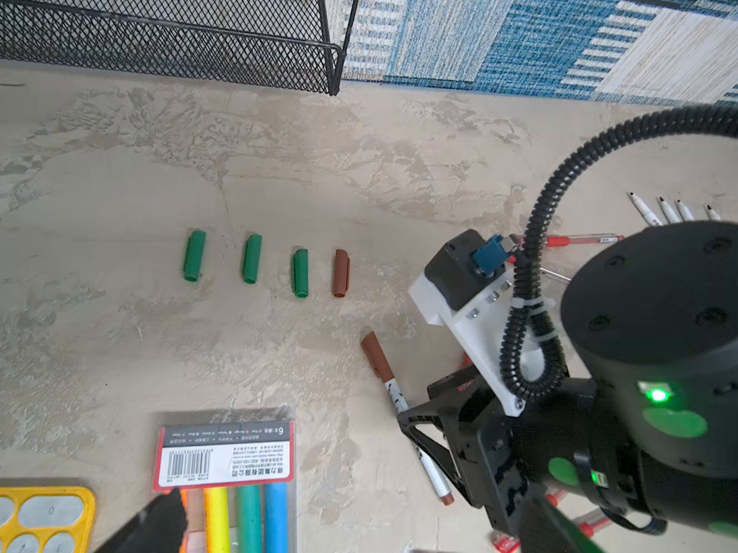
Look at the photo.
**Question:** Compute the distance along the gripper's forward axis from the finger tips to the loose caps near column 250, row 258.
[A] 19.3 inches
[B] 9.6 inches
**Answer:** [B] 9.6 inches

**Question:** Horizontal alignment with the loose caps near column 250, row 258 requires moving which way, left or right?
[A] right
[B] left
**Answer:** [B] left

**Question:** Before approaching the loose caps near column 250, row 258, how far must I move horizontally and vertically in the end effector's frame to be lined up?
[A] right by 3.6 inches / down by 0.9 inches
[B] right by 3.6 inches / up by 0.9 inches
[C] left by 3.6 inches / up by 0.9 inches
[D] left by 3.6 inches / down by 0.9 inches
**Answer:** [D] left by 3.6 inches / down by 0.9 inches

